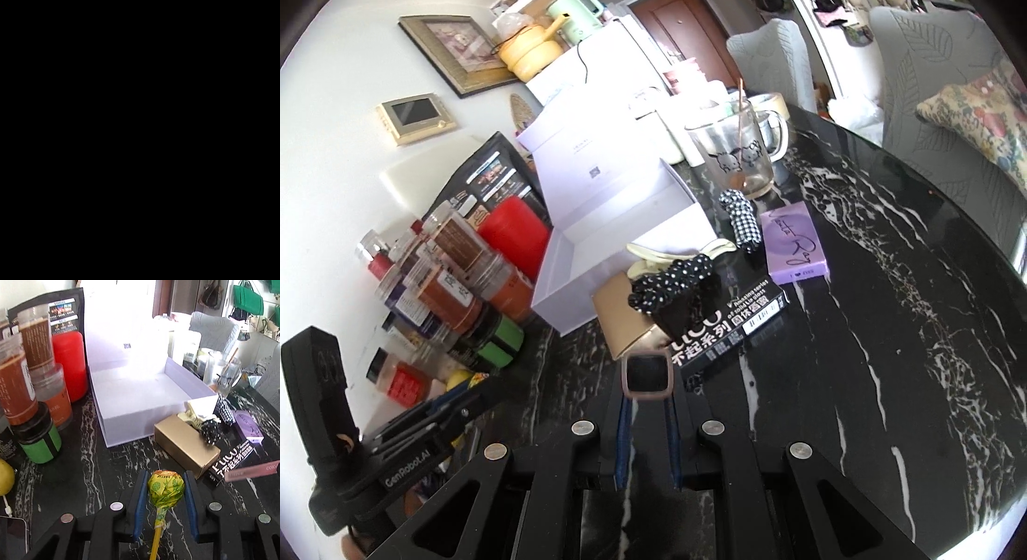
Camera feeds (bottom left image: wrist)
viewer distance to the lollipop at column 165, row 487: 4 inches.
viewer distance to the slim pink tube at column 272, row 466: 5 inches.
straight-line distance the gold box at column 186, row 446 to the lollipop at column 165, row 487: 5 inches.
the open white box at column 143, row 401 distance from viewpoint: 14 inches.
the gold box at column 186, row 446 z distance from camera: 9 inches.
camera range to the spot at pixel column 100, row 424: 12 inches.
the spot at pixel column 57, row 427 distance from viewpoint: 11 inches.
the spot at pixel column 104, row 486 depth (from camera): 9 inches.
